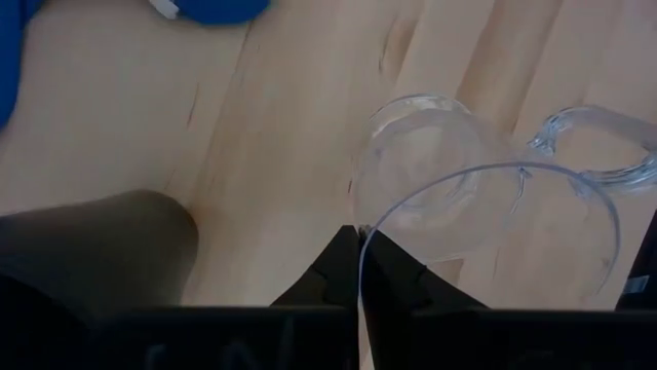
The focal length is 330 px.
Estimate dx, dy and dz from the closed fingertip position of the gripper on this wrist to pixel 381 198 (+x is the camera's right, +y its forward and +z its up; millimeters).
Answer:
(20, 89, 13)

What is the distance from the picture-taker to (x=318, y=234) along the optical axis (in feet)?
0.682

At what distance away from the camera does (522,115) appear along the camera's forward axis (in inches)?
8.87

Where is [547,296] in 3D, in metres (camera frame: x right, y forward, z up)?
(0.170, 0.257, -0.084)

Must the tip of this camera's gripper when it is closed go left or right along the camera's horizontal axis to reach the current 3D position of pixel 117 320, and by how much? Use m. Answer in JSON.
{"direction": "left", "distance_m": 0.033}

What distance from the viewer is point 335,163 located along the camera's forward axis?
8.01 inches

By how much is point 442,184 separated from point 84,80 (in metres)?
0.199

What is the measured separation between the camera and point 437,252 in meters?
0.191

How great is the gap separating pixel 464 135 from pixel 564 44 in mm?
100

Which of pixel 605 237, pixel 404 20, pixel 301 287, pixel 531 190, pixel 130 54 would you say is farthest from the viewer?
pixel 605 237

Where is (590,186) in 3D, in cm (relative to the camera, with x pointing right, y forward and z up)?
(19.4, 24.5, 0.2)

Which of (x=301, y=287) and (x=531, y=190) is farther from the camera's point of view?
(x=531, y=190)

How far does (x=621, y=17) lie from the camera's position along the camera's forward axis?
229 millimetres

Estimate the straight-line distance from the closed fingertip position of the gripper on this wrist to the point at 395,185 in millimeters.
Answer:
93

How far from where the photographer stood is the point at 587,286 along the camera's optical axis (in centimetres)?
26.3

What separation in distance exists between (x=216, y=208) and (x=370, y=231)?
0.397ft

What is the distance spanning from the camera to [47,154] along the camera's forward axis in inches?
6.74

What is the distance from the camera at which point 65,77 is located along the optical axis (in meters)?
0.168

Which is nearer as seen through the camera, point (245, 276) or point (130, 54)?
point (130, 54)

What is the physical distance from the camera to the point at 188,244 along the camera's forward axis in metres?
0.175

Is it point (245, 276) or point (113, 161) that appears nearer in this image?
point (113, 161)

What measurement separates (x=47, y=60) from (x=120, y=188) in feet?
0.235

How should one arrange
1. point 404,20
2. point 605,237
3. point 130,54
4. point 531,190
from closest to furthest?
point 130,54, point 404,20, point 531,190, point 605,237

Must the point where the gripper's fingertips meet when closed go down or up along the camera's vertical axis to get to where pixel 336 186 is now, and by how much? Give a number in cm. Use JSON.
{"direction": "up", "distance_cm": 2.0}

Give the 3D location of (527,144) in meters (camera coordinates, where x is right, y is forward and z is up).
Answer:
(0.136, 0.229, 0.031)

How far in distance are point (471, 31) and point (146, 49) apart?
192mm

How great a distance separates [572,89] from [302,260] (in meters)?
0.220
